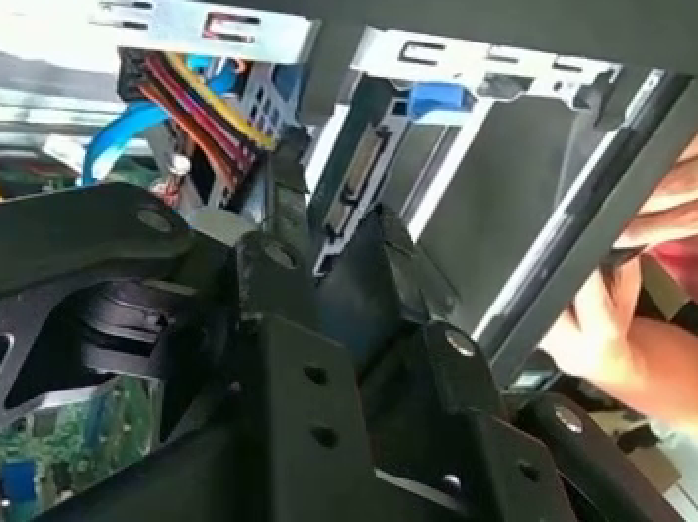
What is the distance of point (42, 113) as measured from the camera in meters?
0.330

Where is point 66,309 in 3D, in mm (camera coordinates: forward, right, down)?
(102, -38, 6)

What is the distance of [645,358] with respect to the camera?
29.09 inches

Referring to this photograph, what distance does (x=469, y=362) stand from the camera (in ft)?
0.407

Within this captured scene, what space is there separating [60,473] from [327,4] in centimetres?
41.3

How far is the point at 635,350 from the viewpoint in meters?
0.721

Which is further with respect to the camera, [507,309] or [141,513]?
[507,309]

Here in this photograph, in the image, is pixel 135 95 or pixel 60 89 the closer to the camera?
pixel 135 95

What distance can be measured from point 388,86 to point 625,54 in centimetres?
5.8

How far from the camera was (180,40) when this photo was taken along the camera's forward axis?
149mm

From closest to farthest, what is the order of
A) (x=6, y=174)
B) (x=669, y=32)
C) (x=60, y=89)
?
(x=669, y=32) < (x=6, y=174) < (x=60, y=89)

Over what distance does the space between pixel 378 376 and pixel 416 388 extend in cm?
1.2

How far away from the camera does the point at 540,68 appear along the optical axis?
199 millimetres

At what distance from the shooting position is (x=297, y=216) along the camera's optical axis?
14.0 cm

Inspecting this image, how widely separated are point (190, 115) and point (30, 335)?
3.59 inches

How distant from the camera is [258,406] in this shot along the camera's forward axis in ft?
0.273

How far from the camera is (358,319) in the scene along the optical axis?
140 mm

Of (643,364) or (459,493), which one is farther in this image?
(643,364)

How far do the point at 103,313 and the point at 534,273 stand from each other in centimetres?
18.3

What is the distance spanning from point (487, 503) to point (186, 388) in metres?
0.044

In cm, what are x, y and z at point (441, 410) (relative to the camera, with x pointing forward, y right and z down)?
(10.9, 1.3, 2.0)

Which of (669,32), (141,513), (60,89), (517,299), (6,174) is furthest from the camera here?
(60,89)

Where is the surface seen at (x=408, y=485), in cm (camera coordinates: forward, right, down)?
(9.2, 0.7, 2.6)
